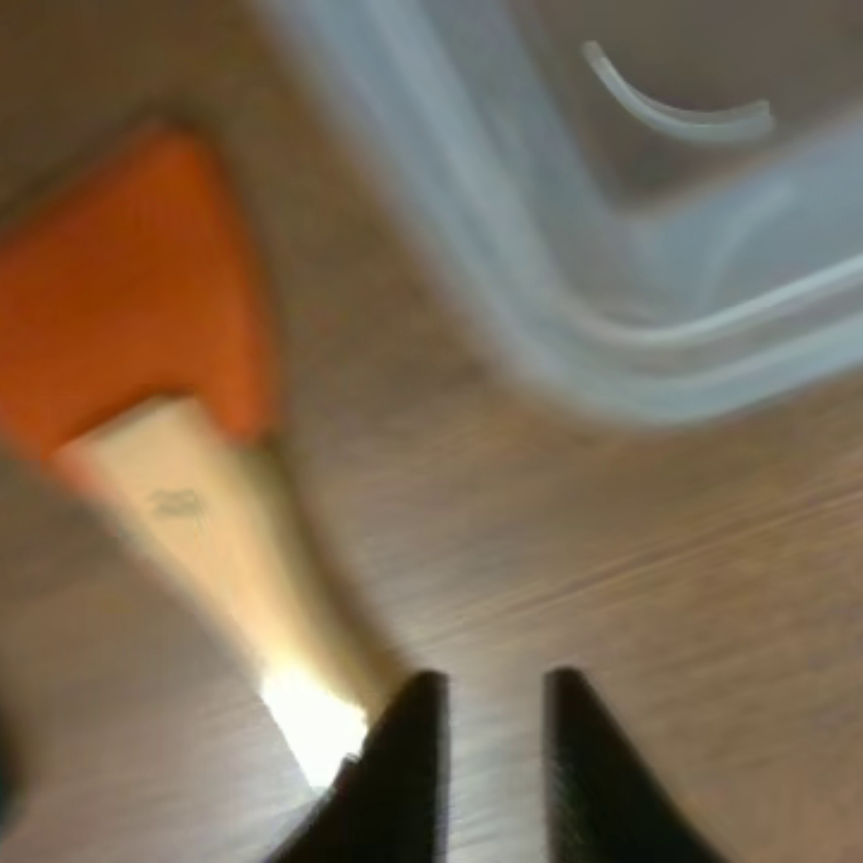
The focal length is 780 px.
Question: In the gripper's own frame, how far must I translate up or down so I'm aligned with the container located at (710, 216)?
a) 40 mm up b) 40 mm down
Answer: a)

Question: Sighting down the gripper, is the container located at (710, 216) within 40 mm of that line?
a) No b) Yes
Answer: a)

